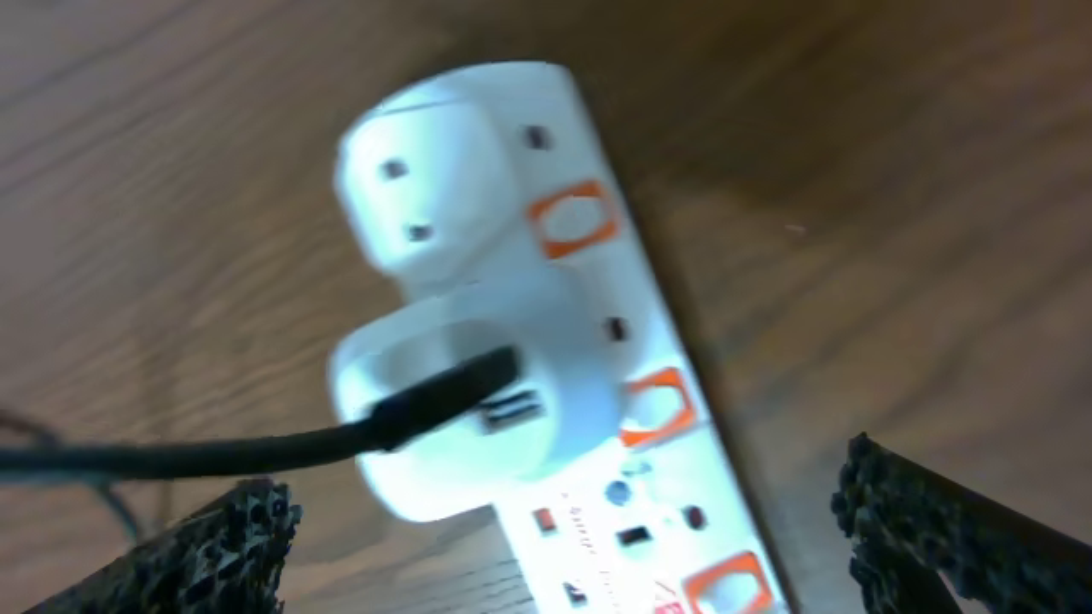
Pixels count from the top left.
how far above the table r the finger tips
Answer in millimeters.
86 mm

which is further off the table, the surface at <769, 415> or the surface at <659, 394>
The surface at <659, 394>

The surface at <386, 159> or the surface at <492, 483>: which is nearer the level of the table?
The surface at <386, 159>

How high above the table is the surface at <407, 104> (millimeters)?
29 mm

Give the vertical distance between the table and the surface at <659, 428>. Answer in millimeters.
25 mm

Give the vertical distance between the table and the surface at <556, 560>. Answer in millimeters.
26 mm

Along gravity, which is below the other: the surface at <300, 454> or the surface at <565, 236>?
The surface at <565, 236>

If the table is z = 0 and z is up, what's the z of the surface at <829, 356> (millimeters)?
0 mm

